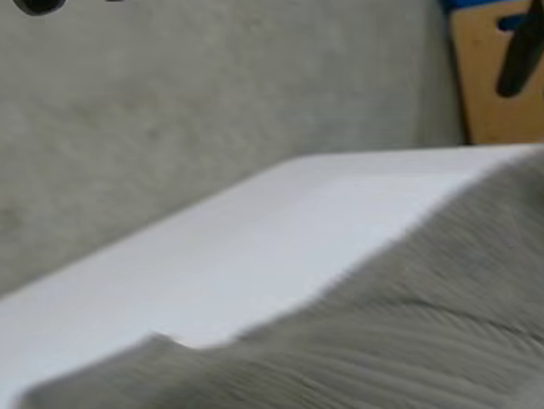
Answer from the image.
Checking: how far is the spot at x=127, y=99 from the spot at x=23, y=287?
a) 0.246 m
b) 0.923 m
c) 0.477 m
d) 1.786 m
a
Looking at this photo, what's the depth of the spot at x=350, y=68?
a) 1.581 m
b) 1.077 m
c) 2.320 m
b
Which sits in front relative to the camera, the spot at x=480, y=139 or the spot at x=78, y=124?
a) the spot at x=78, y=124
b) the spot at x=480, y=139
a
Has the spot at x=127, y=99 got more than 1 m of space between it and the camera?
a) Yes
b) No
b
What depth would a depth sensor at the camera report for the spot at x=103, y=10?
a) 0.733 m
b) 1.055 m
a
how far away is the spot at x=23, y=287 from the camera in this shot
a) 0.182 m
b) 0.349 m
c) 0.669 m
c
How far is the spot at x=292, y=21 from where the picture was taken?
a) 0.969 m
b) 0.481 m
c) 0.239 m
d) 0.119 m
a
